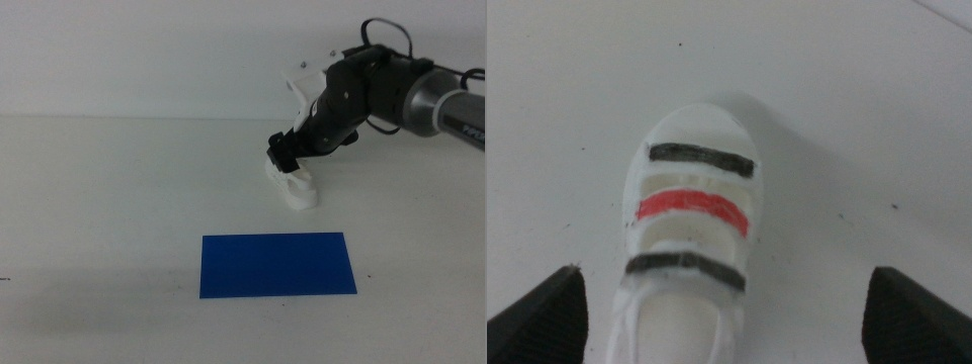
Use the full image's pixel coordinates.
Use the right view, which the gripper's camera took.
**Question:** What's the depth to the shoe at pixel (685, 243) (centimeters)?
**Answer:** It's roughly 15.9 cm from the lens.

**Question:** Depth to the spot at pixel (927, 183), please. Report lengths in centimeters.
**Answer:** Estimated at 22.2 cm.

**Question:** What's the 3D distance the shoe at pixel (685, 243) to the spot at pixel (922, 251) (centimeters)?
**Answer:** About 11.7 cm, straight-line.

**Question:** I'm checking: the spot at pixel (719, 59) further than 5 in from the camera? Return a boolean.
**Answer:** true

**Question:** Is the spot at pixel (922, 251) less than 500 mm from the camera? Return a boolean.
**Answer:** true

